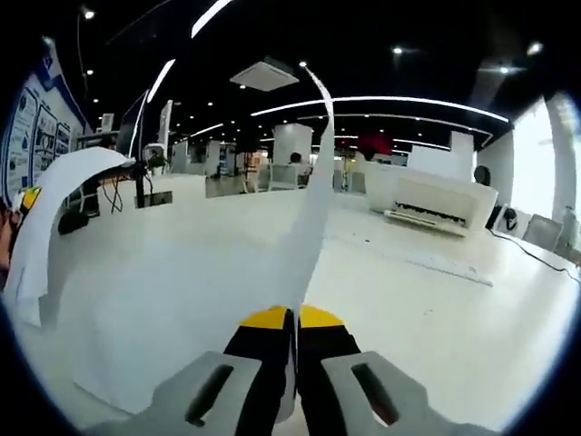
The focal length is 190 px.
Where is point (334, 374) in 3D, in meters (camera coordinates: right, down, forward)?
(0.015, 0.054, 0.050)

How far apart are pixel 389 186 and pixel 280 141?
190.58 inches

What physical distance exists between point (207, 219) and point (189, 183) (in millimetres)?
1640

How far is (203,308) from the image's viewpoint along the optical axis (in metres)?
0.13

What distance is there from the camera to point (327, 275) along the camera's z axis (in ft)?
0.65

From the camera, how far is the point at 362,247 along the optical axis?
277 mm

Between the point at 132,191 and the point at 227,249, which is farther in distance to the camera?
the point at 132,191

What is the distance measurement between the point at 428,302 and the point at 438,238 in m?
0.27

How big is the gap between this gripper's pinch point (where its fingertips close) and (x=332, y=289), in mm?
54

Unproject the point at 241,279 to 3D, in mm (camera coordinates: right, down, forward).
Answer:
(-49, 58, 179)

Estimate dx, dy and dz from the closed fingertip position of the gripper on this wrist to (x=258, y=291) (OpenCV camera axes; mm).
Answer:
(-41, 8, 36)

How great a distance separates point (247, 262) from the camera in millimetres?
215

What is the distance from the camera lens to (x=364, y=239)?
1.032ft

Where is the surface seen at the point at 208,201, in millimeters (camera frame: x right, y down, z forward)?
(-256, -62, 554)

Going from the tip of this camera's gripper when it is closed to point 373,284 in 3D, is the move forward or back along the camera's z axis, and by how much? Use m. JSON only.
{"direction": "forward", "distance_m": 0.052}

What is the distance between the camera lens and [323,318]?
93 mm

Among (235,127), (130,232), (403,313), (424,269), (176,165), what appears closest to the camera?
(403,313)

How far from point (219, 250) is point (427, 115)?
532.5cm

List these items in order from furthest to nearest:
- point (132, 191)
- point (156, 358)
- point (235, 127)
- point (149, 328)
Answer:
point (235, 127) > point (132, 191) > point (149, 328) > point (156, 358)

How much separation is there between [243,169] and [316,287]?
4860mm

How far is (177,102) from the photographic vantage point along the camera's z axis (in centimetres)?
346.7

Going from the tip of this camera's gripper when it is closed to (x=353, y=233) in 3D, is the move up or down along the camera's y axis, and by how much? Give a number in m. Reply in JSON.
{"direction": "up", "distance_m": 0.032}

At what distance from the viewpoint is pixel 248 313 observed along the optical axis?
13.3 cm

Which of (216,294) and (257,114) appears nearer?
(216,294)

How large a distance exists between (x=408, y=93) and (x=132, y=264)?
424.6cm

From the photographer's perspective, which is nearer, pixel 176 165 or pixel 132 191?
pixel 132 191

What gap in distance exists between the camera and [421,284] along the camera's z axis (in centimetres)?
17.4
